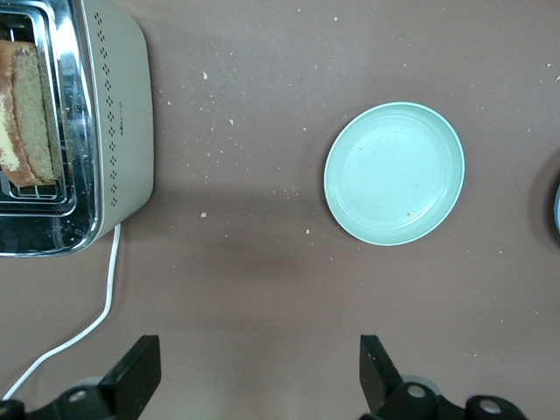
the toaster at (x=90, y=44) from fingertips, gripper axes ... Left 141 mm, up 186 mm and forward 117 mm
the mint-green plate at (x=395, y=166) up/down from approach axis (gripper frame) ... Up 101 mm
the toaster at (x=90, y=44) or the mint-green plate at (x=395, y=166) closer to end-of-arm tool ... The toaster
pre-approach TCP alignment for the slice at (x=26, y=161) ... Left 171 mm and up 93 mm
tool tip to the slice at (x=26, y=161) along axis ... 82 mm
